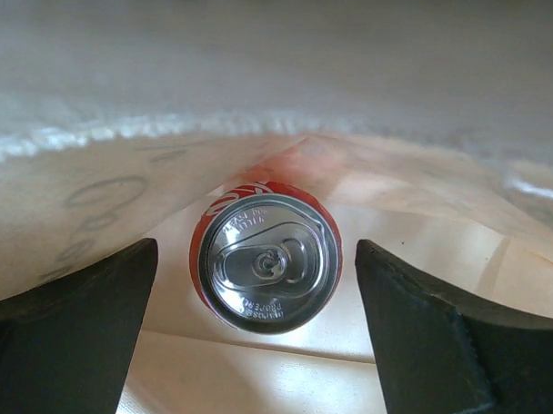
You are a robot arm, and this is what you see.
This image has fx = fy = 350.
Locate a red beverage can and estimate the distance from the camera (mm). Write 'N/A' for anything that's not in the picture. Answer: (268, 258), 145 millimeters
